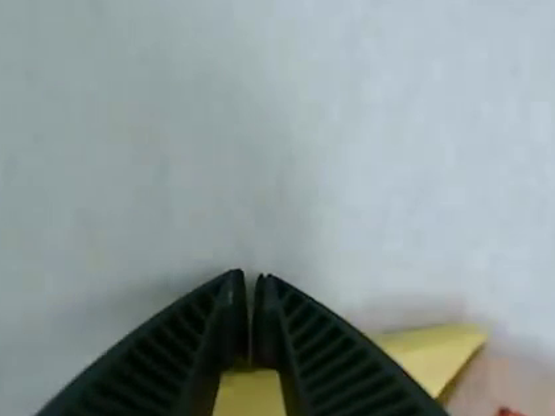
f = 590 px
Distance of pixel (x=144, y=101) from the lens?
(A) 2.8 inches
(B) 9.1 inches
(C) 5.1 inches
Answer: (C)
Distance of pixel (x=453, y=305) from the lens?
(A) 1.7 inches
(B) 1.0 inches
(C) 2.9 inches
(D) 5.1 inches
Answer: (D)
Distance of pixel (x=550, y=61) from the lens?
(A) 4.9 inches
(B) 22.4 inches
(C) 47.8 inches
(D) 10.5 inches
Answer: (A)
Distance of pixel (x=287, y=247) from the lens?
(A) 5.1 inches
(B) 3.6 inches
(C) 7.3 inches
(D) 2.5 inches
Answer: (A)
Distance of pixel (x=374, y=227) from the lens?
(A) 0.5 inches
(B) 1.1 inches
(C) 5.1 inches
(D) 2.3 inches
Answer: (C)
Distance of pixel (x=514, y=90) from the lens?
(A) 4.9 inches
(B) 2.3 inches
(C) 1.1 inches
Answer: (A)
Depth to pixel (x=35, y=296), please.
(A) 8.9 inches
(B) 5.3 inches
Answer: (B)
